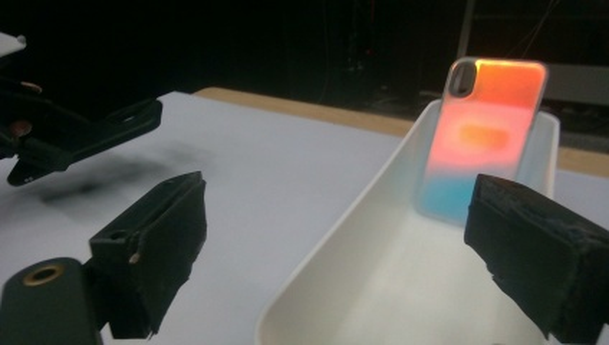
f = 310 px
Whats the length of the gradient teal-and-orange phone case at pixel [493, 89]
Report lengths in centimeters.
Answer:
14.6 cm
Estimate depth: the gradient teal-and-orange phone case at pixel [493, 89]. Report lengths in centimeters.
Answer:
26.6 cm
